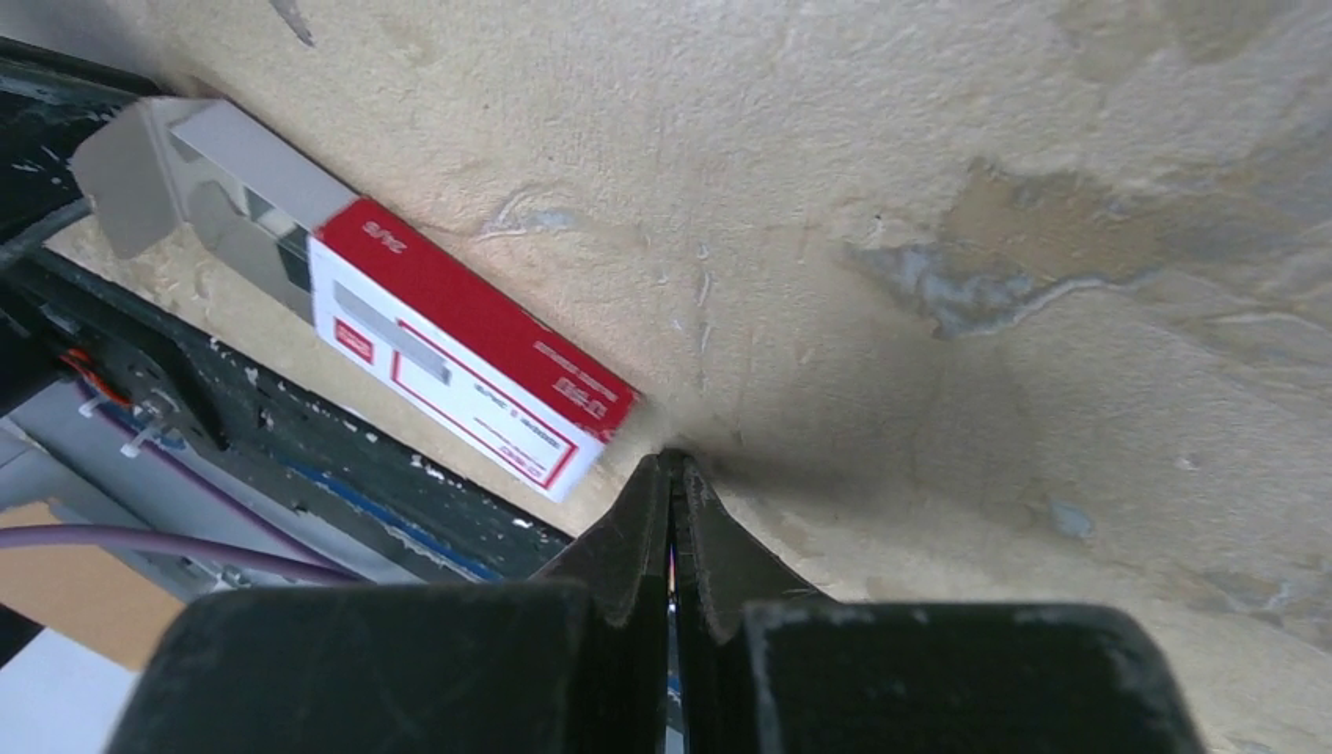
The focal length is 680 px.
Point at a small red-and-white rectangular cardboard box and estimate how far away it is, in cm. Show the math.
Position in the image: (182, 161)
Edge pixels: (102, 131), (594, 459)
Size in pixels = √((594 - 102)² + (459 - 131)²) = 591 px
Physical size ≈ 11.2 cm
Depth = focal length × physical size / size in pixels = 680 × 11.2 / 591 = 12.9 cm
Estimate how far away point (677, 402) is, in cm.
13.4
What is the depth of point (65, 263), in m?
0.246
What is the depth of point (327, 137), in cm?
12.6
